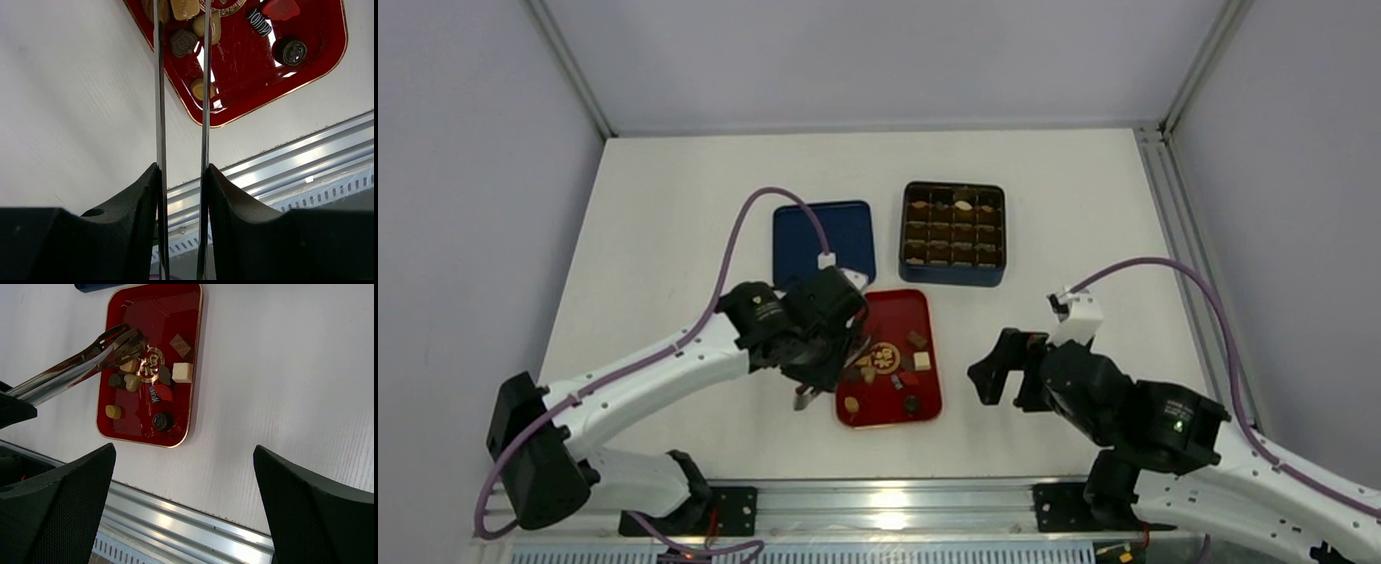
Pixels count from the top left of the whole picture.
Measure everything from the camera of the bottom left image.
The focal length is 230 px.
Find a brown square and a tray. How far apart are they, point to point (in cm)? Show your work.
Brown square: at (180, 345), depth: about 31.5 cm
Tray: at (149, 439), depth: about 33.9 cm
Gap across the image: about 13.9 cm
Depth gap = 33.9 - 31.5 = 2.4 cm
Total distance = sqrt(gap across the image^2 + depth gap^2) = sqrt(13.9^2 + 2.4^2) = 14.1 cm
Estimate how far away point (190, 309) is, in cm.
32.8
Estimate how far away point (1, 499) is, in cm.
6.1
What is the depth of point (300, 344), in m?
0.267
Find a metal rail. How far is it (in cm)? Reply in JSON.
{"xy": [193, 529], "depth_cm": 31.5}
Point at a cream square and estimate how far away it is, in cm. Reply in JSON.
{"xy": [182, 371], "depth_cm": 31.2}
